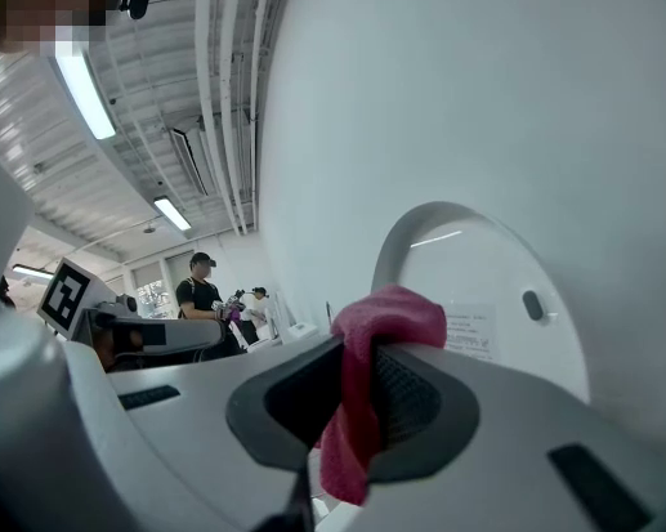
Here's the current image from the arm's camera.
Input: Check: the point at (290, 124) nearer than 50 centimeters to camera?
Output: no
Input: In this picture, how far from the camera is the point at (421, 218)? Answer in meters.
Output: about 0.312 meters
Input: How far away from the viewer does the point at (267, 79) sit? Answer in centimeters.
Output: about 112.2 centimeters
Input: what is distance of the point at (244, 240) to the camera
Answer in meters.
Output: about 4.308 meters
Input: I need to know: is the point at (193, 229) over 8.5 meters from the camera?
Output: no
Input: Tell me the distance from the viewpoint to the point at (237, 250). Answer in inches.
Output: about 166.9 inches
